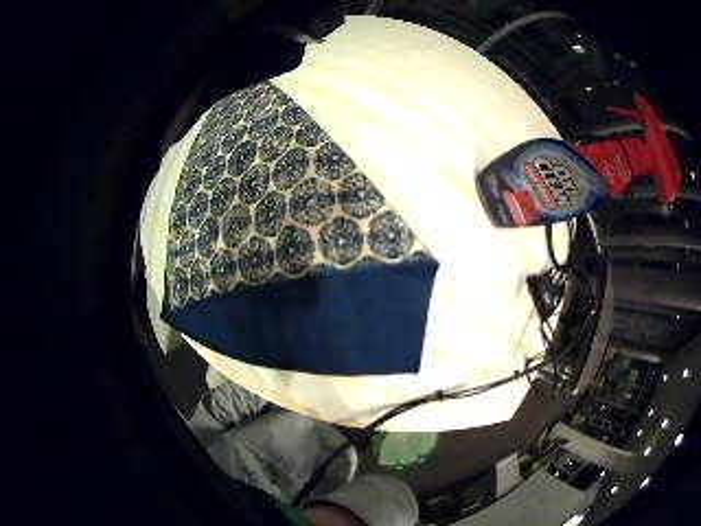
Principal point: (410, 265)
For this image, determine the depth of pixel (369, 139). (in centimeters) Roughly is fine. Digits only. 16
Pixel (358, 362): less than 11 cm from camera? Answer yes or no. No.
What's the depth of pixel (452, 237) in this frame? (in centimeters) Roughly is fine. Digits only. 20
